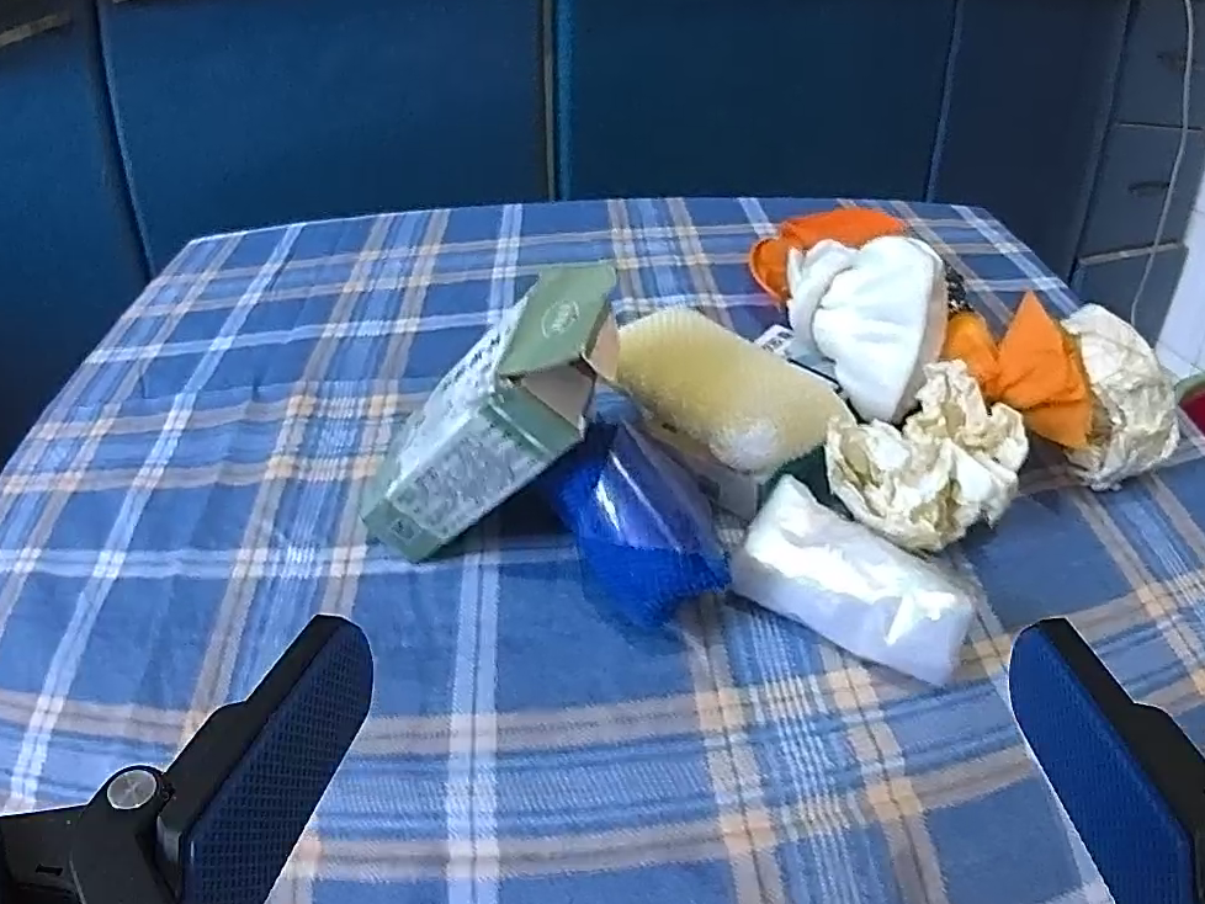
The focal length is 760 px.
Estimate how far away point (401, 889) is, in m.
0.14
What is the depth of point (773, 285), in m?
0.35
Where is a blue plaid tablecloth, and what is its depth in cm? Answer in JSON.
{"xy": [518, 889], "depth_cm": 14.8}
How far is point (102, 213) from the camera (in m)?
0.47
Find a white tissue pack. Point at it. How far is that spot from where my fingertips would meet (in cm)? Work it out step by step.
Where the fingertips would meet: pixel (695, 599), depth ≈ 13.1 cm
White tissue pack: pixel (850, 579), depth ≈ 20.2 cm
Ahead = object depth - fingertip depth = 20.2 - 13.1 = 7.1 cm
Right of the fingertips ≈ 4.3 cm
Down from the fingertips ≈ 1.4 cm
Total distance = sqrt(ahead^2 + right^2 + down^2) = sqrt(7.1^2 + 4.3^2 + 1.4^2) = 8.4 cm
